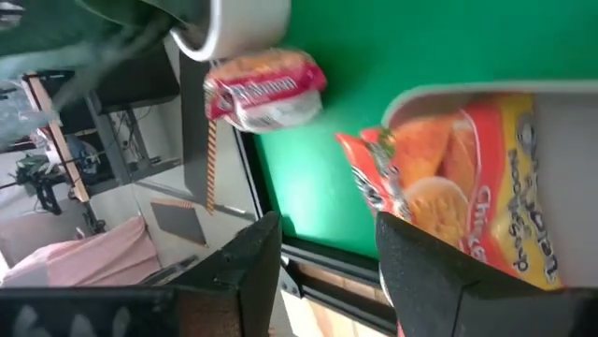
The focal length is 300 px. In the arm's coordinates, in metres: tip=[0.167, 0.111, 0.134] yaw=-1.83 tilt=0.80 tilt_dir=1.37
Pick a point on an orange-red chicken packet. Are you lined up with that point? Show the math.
Orange-red chicken packet: pixel (448, 178)
Spot straight below the gripper: (382, 194)
Gap right in the picture ≈ 0.017 m
Gap up in the picture ≈ 0.005 m
Picture right, in the arm's axes = (cos(yaw), sin(yaw)) = (cos(-1.83), sin(-1.83)) = (-0.256, -0.967)
Picture up, in the arm's axes = (-sin(yaw), cos(yaw)) = (0.967, -0.256)
Move = gap right * picture right + gap up * picture up = 0.017 * (-0.256, -0.967) + 0.005 * (0.967, -0.256) = (0.000, -0.018) m
Goal = tip + move = (0.167, 0.111) + (0.000, -0.018) = (0.167, 0.093) m
Length of the move = sqrt(0.000^2 + (-0.018)^2) = 0.018 m
Lined up (within 0.02 m)? 0.018 < 0.02, so yes
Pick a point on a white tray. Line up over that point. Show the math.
White tray: pixel (561, 104)
Spot straight below the gripper: (382, 194)
Gap right in the picture ≈ 0.040 m
Gap up in the picture ≈ 0.030 m
Picture right, in the arm's axes = (cos(yaw), sin(yaw)) = (cos(-1.83), sin(-1.83)) = (-0.256, -0.967)
Picture up, in the arm's axes = (-sin(yaw), cos(yaw)) = (0.967, -0.256)
Move = gap right * picture right + gap up * picture up = 0.040 * (-0.256, -0.967) + 0.030 * (0.967, -0.256) = (0.019, -0.046) m
Goal = tip + move = (0.167, 0.111) + (0.019, -0.046) = (0.186, 0.065) m
Length of the move = sqrt(0.019^2 + (-0.046)^2) = 0.050 m
Lined up to begin with (within 0.02 m)? 0.050 >= 0.02, so no
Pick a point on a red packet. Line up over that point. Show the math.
Red packet: pixel (263, 89)
Spot straight below the gripper: (382, 194)
Gap right in the picture ≈ -0.123 m
Gap up in the picture ≈ 0.031 m
Picture right, in the arm's axes = (cos(yaw), sin(yaw)) = (cos(-1.83), sin(-1.83)) = (-0.256, -0.967)
Picture up, in the arm's axes = (-sin(yaw), cos(yaw)) = (0.967, -0.256)
Move = gap right * picture right + gap up * picture up = -0.123 * (-0.256, -0.967) + 0.031 * (0.967, -0.256) = (0.061, 0.111) m
Goal = tip + move = (0.167, 0.111) + (0.061, 0.111) = (0.228, 0.222) m
Length of the move = sqrt(0.061^2 + 0.111^2) = 0.127 m
Lined up to begin with (within 0.02 m)? 0.127 >= 0.02, so no
